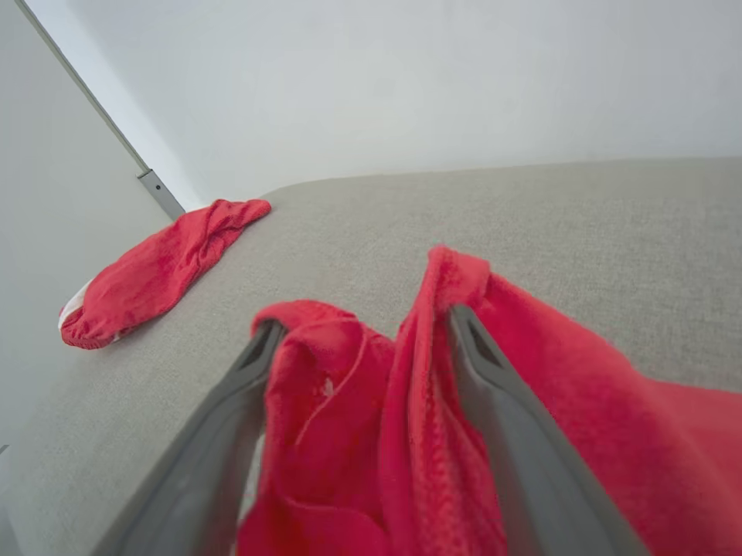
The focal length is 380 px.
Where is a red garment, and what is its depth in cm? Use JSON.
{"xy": [137, 288], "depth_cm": 37.3}
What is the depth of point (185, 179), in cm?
109.0
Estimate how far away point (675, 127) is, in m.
0.396
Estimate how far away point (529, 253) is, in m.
0.247
